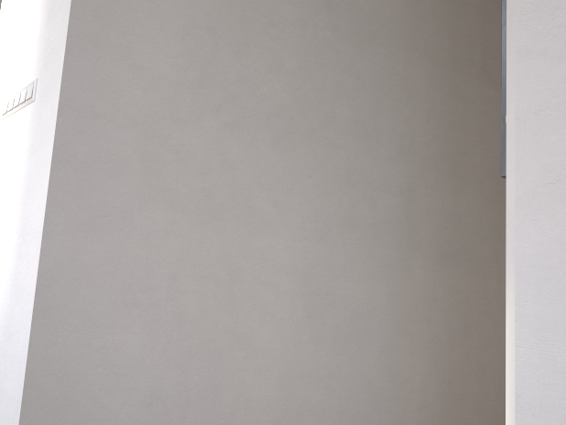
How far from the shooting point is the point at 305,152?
313cm

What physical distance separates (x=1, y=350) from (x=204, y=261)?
705mm

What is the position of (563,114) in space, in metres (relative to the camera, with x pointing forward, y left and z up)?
(1.85, -0.65, 0.23)

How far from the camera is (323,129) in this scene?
320 centimetres

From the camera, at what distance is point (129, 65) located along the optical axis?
270 cm

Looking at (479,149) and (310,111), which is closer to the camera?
(310,111)

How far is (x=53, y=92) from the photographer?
2.59 m

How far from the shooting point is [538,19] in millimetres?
1907

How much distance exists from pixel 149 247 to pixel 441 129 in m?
1.58

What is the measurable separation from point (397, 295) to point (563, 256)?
157 cm

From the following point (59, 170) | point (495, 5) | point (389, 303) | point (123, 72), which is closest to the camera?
point (59, 170)

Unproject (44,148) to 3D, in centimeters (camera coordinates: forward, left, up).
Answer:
(256, 75, 20)

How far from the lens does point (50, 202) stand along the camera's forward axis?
8.14 feet

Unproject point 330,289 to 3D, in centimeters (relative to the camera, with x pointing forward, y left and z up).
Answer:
(312, -18, -30)

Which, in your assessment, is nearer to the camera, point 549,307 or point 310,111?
point 549,307

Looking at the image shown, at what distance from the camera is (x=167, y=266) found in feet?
8.85

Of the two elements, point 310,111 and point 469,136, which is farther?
point 469,136

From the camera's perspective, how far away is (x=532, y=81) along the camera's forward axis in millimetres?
1879

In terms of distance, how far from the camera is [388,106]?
344 cm

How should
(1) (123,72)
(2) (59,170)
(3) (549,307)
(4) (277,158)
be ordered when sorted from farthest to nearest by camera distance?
(4) (277,158), (1) (123,72), (2) (59,170), (3) (549,307)

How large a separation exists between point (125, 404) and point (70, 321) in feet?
1.05

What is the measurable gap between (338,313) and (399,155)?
2.50 ft

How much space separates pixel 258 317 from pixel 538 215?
1.32 metres
